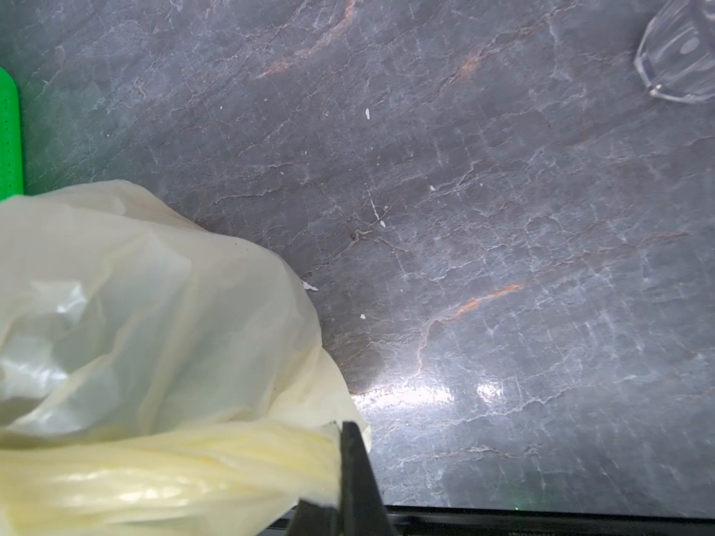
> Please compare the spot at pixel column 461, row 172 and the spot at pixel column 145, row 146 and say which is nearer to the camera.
spot at pixel column 461, row 172
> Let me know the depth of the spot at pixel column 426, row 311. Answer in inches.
10.2
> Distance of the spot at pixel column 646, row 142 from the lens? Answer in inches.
9.0
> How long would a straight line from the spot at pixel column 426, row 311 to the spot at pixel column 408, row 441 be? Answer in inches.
4.2
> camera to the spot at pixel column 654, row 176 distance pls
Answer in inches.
9.0
